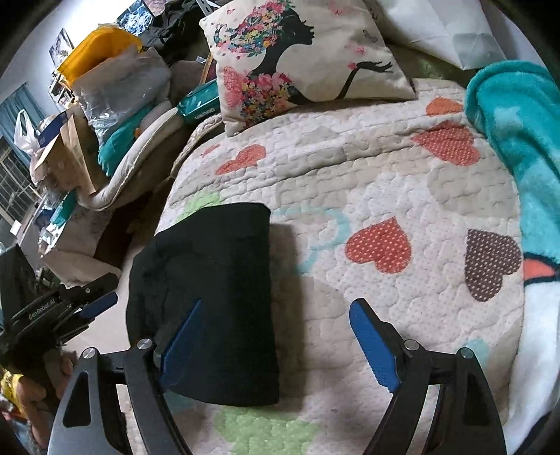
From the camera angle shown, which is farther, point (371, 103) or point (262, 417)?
point (371, 103)

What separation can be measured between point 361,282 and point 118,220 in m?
1.32

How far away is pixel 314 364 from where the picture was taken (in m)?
0.16

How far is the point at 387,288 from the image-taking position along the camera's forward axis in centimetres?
16.6

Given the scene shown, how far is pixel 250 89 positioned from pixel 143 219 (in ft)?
3.70

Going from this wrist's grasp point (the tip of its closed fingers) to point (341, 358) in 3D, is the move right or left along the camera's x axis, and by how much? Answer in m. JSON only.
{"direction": "right", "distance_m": 0.052}

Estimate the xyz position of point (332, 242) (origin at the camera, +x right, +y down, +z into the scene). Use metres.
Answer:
(0.056, 0.002, 0.211)

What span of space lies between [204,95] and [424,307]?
61.8 cm

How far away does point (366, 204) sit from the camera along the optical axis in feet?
0.70

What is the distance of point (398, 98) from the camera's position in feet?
0.86

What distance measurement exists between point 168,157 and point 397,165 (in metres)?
0.54

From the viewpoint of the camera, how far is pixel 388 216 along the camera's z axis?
0.20 m

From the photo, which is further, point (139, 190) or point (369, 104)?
point (139, 190)

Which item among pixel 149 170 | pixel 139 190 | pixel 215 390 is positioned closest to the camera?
pixel 215 390

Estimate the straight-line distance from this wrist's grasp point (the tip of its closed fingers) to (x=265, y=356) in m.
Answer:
0.05

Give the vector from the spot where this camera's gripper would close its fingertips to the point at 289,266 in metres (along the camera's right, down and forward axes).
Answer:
(0.012, -0.011, 0.088)

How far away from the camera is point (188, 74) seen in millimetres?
590

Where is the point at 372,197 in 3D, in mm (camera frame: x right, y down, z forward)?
(105, -47, 215)

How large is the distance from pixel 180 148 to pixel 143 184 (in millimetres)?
159

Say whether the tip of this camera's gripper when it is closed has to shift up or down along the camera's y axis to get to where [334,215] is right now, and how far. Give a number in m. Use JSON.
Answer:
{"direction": "up", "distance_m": 0.064}

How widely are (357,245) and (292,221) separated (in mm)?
81

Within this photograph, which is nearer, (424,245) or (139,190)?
(424,245)

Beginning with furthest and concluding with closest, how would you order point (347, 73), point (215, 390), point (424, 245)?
1. point (347, 73)
2. point (424, 245)
3. point (215, 390)

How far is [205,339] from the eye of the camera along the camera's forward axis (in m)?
0.14

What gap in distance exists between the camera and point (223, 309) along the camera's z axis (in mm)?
150

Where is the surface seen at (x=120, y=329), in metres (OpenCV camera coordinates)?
(-0.771, 0.435, 0.784)

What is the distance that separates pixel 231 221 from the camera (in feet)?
0.65
